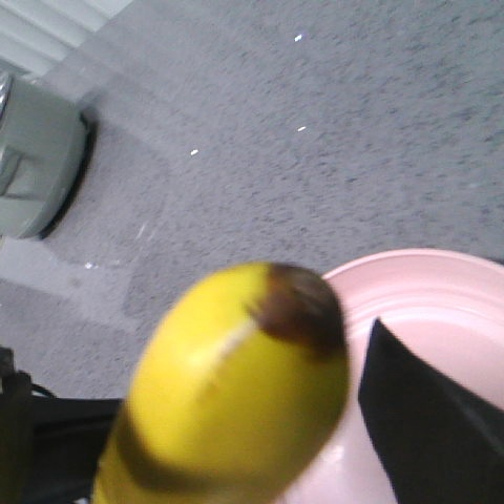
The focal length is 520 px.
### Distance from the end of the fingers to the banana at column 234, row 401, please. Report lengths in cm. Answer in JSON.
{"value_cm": 2.5}

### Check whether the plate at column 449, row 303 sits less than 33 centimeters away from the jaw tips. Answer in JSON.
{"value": true}

